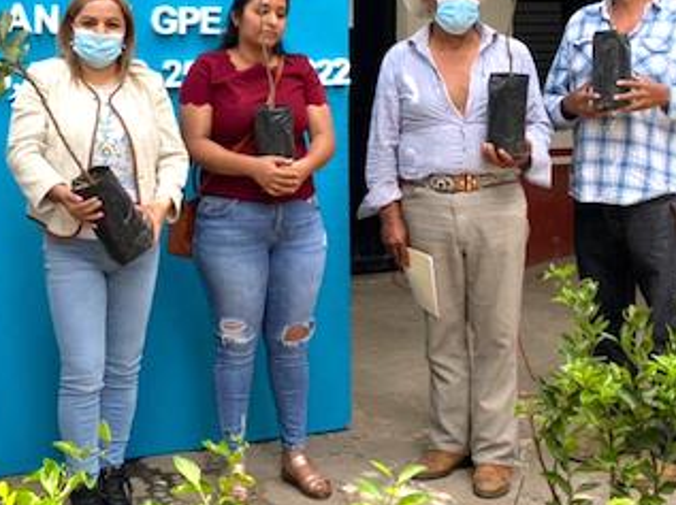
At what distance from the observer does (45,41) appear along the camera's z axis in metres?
3.98

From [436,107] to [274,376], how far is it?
3.42ft

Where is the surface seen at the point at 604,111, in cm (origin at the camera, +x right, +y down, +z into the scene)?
(85, -45, 397)

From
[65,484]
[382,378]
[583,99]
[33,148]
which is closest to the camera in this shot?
[65,484]

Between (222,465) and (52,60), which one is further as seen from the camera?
(222,465)

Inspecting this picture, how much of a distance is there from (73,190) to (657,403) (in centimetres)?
172

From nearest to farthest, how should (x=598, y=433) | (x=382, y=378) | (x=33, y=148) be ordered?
(x=598, y=433) → (x=33, y=148) → (x=382, y=378)

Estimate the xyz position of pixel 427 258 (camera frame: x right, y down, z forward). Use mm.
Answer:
(287, 17, 4025)

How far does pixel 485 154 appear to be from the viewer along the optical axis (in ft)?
13.2

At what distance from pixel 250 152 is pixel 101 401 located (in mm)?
904

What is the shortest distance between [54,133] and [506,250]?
1.55 m

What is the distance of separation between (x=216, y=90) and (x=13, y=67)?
4.67 feet

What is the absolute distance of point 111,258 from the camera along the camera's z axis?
11.7ft

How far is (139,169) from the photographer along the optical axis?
361 cm

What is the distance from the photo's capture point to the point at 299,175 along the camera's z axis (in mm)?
3793

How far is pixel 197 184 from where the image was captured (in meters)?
4.21

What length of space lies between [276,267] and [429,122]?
700mm

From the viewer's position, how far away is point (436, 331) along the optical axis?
13.9 ft

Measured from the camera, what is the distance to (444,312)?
4.18 meters

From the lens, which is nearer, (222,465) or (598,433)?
(598,433)

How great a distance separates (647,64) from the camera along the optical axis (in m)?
4.15

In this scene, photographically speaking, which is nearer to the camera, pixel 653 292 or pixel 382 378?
pixel 653 292

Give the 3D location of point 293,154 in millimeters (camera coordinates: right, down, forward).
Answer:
(-141, -307, 3795)
